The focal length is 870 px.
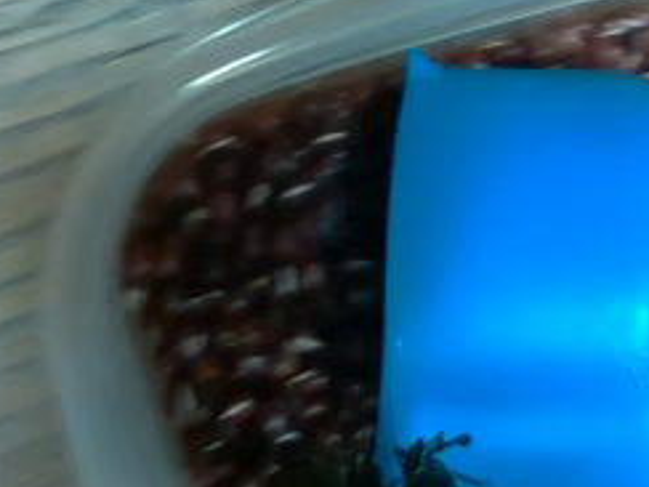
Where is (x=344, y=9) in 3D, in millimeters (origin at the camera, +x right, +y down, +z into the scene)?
(5, -55, 199)

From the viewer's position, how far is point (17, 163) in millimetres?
189

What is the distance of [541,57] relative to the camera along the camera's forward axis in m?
0.173

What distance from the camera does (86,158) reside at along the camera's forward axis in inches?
7.56

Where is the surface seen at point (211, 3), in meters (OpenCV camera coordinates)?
(-0.025, -0.054, 0.193)

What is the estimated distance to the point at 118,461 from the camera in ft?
0.661

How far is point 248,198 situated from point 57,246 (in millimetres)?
61

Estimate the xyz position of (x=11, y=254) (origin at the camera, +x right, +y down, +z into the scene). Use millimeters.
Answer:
(-67, 2, 191)

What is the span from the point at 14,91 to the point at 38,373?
0.061m

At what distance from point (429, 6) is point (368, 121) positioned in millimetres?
61

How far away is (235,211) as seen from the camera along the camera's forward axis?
15.2 cm

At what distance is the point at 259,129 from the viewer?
0.499ft

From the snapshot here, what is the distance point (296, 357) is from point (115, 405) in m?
0.062

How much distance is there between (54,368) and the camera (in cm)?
19.6

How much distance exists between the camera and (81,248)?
0.194 m

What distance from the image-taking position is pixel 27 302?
19.3 centimetres
